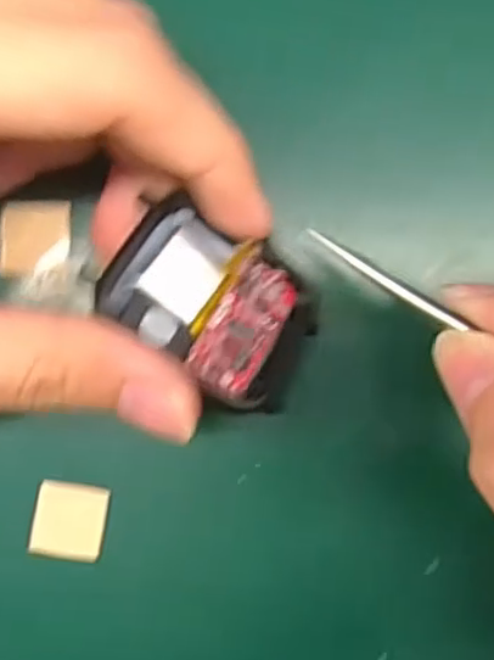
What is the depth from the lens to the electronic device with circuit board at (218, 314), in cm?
17.4
